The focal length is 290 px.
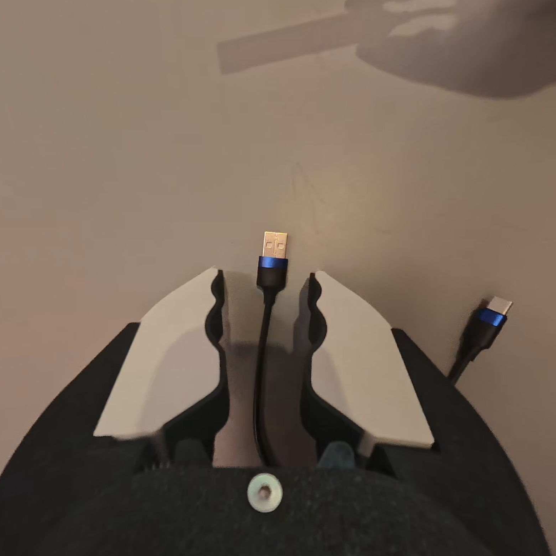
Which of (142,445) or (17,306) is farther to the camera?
(17,306)

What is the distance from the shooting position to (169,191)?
0.518 ft

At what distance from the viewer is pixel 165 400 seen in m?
0.066

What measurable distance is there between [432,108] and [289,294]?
12.0 cm

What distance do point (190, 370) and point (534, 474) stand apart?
0.600 feet

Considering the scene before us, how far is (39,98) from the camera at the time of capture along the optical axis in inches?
6.39

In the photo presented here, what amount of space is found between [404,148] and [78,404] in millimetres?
173

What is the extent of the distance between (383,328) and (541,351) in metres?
0.114

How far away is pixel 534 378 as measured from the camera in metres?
0.147

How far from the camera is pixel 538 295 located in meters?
0.149

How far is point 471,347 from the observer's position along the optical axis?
0.470ft

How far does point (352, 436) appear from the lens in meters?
0.063

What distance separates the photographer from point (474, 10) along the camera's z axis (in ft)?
0.519

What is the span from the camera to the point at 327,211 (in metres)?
0.155

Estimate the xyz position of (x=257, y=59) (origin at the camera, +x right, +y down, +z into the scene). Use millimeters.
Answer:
(-12, -115, 160)

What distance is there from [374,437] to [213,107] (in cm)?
16.9

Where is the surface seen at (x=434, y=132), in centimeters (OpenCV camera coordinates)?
(7.9, -7.4, 15.5)

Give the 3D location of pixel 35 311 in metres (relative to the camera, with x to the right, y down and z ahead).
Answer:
(-0.137, 0.019, 0.156)

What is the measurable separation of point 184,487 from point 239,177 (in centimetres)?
14.2

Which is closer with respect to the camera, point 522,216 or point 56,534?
point 56,534
